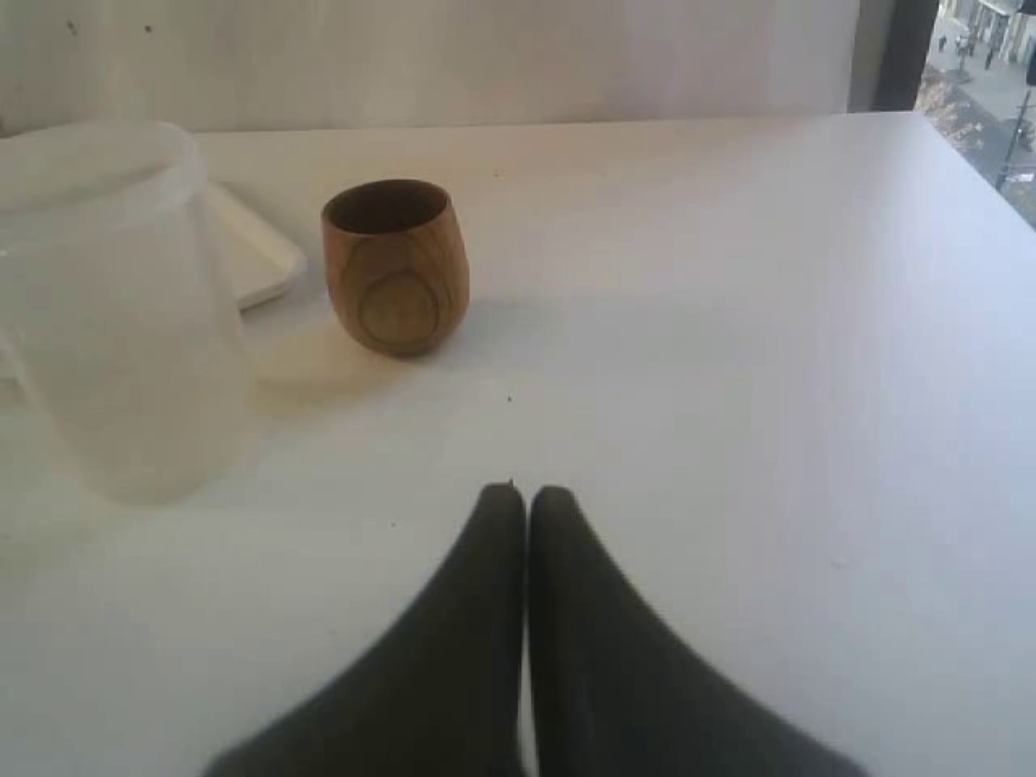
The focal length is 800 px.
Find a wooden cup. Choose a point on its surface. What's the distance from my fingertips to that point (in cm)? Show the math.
Where the fingertips would meet: pixel (526, 574), depth ≈ 12.0 cm
Wooden cup: pixel (397, 269), depth ≈ 42.1 cm
Forward = object depth - fingertip depth = 42.1 - 12.0 = 30.1 cm
Right of the fingertips ≈ -6.4 cm
Down from the fingertips ≈ -7.6 cm
Straight-line distance = sqrt(forward^2 + right^2 + down^2) = sqrt(30.1^2 + (-6.4)^2 + (-7.6)^2) = 31.7 cm
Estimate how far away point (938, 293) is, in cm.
48.3
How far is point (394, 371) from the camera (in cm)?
45.9
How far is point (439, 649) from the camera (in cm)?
7.4
